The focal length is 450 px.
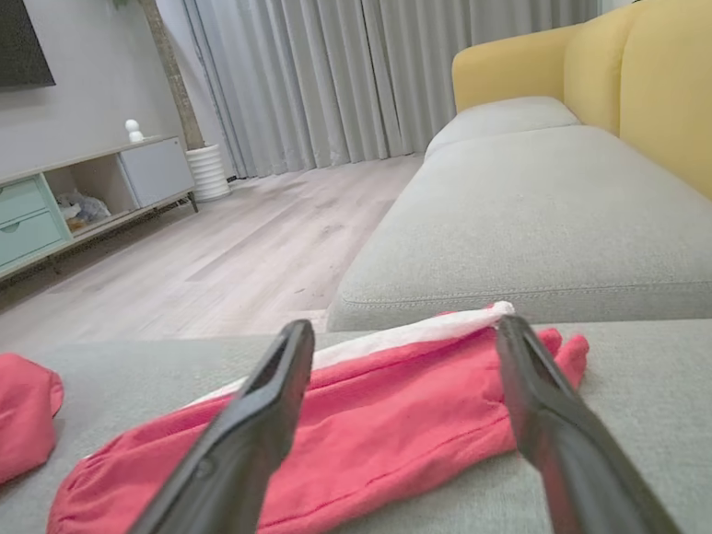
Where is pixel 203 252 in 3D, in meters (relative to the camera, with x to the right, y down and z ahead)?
(-0.713, -0.062, 2.226)

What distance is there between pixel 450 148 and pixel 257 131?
2950mm

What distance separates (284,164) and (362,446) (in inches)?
156.92

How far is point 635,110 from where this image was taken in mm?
1156

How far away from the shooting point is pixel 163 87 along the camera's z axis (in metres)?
3.460

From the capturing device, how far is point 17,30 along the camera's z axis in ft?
7.942

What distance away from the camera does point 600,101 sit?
143.6cm

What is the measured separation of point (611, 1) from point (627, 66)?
1823mm

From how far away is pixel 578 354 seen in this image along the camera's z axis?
27.7cm

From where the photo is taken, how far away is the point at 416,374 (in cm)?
30.2

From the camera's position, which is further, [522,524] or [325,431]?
[325,431]

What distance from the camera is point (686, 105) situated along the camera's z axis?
798 millimetres

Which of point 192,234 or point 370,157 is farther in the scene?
point 370,157

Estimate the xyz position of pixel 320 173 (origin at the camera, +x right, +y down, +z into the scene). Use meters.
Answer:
(-0.266, -0.725, 3.661)

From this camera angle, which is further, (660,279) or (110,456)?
(660,279)

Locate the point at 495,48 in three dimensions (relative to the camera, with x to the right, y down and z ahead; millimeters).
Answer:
(804, -1261, 2632)

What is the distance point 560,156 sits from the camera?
0.959 metres

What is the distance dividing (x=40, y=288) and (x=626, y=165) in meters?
2.483

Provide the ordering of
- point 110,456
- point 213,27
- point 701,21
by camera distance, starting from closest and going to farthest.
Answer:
point 110,456 → point 701,21 → point 213,27

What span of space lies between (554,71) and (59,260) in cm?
292.7

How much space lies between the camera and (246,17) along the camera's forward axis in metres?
3.660

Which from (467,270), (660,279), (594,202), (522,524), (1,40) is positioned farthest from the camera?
(1,40)

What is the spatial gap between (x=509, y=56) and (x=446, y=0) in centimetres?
98.0
